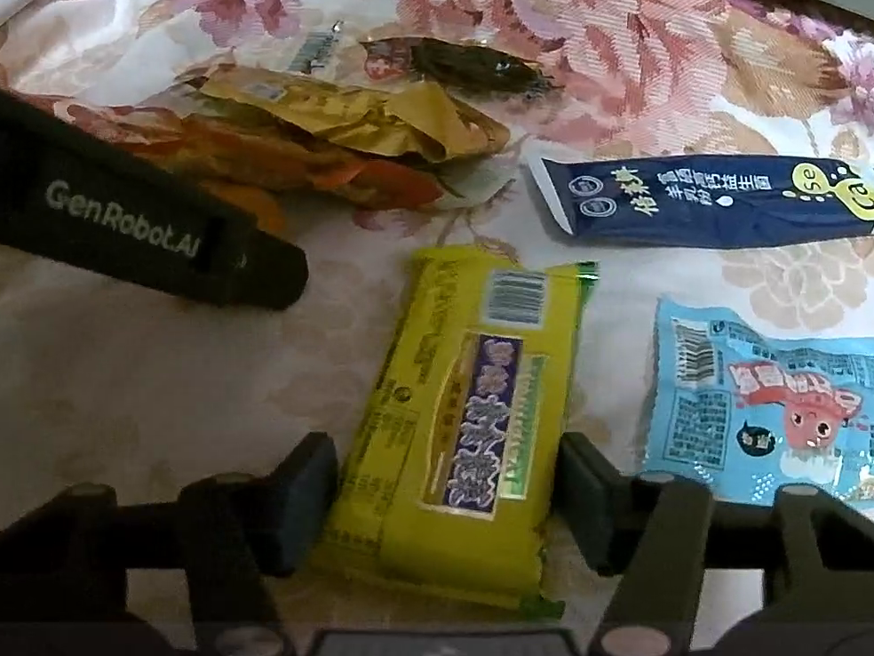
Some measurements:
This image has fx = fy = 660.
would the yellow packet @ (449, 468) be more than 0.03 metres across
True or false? True.
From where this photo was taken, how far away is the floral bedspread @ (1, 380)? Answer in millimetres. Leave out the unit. 160
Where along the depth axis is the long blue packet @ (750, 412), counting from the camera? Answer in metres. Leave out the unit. 0.162
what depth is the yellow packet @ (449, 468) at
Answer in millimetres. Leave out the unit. 132
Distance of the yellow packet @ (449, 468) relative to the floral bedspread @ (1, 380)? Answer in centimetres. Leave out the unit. 13.4
